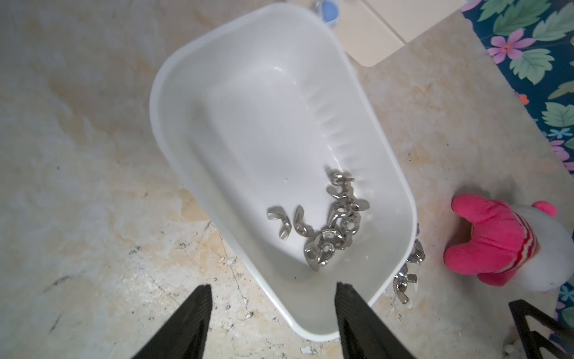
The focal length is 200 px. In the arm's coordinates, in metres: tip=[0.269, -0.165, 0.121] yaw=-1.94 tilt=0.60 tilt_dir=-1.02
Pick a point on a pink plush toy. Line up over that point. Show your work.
Pink plush toy: at (505, 226)
Going straight down, the gripper lands at: (255, 259)
Gap right in the image: about 0.335 m
Gap up in the image: about -0.009 m (measured parallel to the ground, though from here the point appears above the landing spot)
Image right, in the arm's axes = (cos(yaw), sin(yaw)) = (cos(-1.94), sin(-1.94)) = (-0.361, -0.933)
Image up, in the arm's axes = (-sin(yaw), cos(yaw)) = (0.933, -0.361)
Move = gap right * image right + gap up * image up = 0.335 * (-0.361, -0.933) + (-0.009) * (0.933, -0.361) = (-0.129, -0.309) m
New position = tip + move = (0.269, -0.165) + (-0.129, -0.309) = (0.140, -0.474) m
Length of the move = sqrt((-0.129)^2 + (-0.309)^2) = 0.335 m
Lined up before moving (within 0.02 m)? 0.335 >= 0.02, so no
